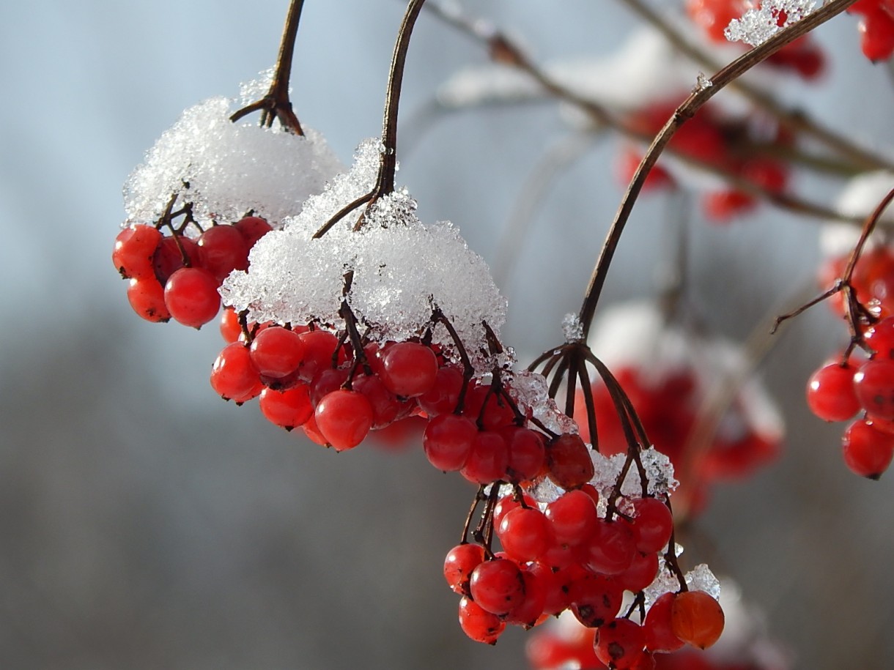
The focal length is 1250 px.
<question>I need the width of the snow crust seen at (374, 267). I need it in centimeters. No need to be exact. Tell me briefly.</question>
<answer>Roughly 4 cm.</answer>
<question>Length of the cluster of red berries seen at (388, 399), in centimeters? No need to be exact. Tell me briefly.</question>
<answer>Roughly 6 cm at its longest.</answer>
